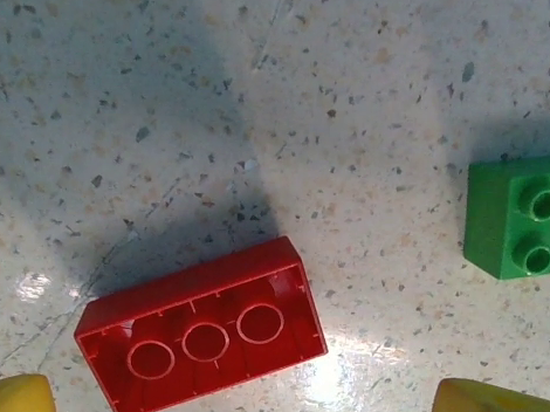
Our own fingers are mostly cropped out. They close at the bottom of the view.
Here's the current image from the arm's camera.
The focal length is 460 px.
<question>tcp to the red brick at (199, 343) along the approach axis, how far
A) 3.3 centimeters
B) 7.0 centimeters
C) 1.6 centimeters</question>
<answer>A</answer>
<question>What's the z-distance of the green brick at (540, 227) from the camera?
A) 12.7 centimeters
B) 8.6 centimeters</question>
<answer>A</answer>
<question>I'd like to know the vertical offset, gripper frame, from my fingers' line to the green brick at (540, 227).</question>
<answer>Up 1.7 centimeters.</answer>
<question>Which way should the end effector shift to line up with the green brick at (540, 227), left or right?
A) right
B) left</question>
<answer>A</answer>
<question>Work out how far left or right the red brick at (199, 343) is from the claw.</question>
<answer>Left 1.2 centimeters.</answer>
